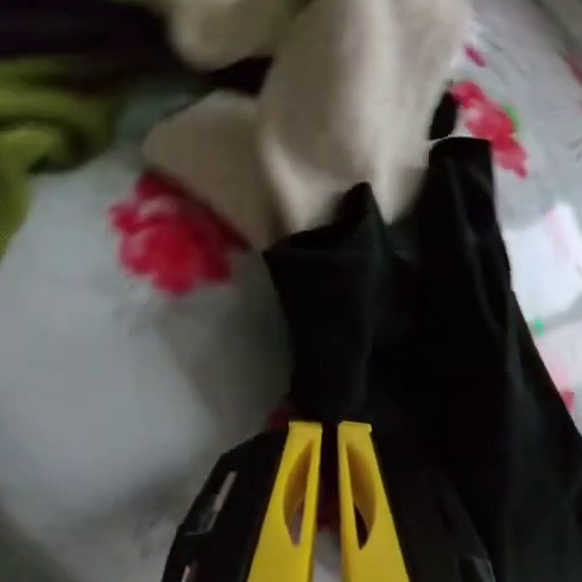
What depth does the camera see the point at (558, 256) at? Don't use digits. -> Four hundred millimetres
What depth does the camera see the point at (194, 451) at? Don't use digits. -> One hundred seventy-two millimetres
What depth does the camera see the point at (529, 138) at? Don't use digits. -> Four hundred seventy-three millimetres
